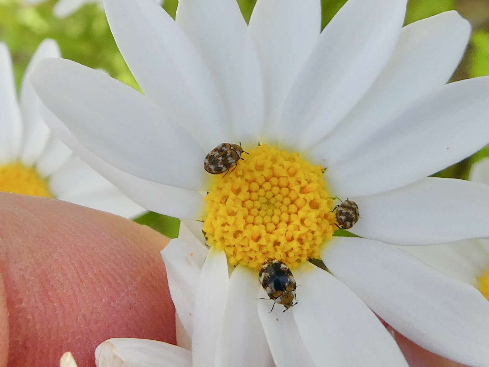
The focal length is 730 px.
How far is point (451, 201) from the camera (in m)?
0.050
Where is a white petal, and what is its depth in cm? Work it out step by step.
Pixel: (120, 123)
Edge pixels: (34, 67), (203, 180)
Size in pixels = sqrt((203 - 34)^2 + (180 - 67)^2) = 203 px
Actual size: about 1.3 cm
Depth = focal length * actual size / size in pixels = 730 * 1.3 / 203 = 4.7 cm
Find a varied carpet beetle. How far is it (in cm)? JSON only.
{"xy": [278, 283], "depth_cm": 4.8}
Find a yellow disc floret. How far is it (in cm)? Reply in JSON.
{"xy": [269, 209], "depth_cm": 5.2}
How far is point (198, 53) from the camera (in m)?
0.049
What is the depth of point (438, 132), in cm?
5.0
